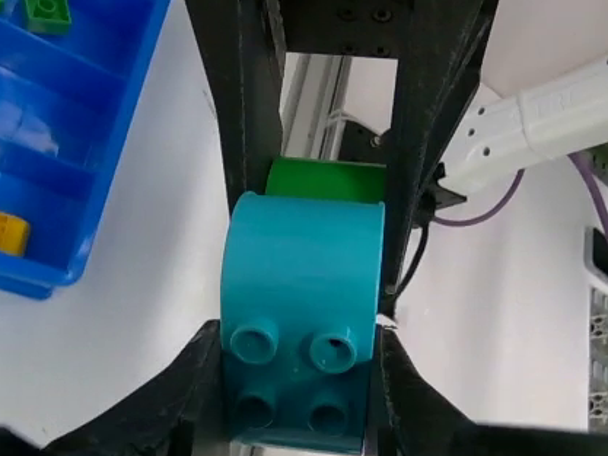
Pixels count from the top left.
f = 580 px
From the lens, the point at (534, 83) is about 0.818m away.
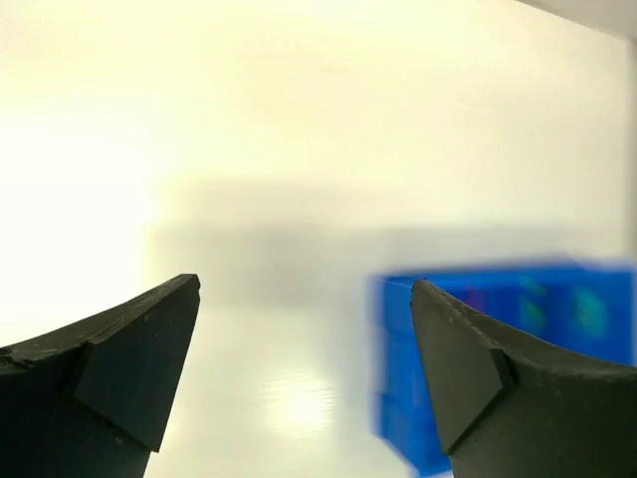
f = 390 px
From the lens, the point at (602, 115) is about 0.583m away.
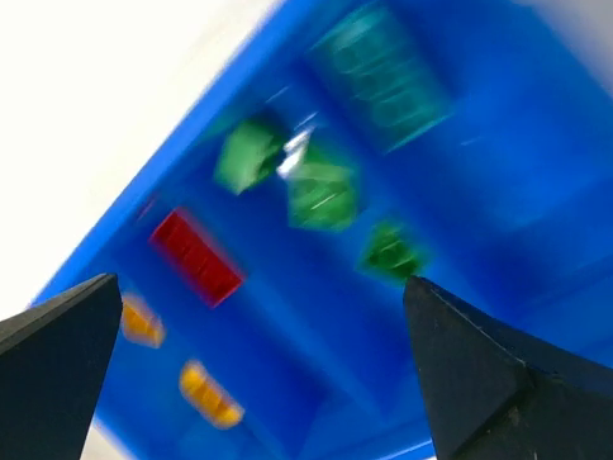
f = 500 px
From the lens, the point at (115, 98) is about 0.320m away.
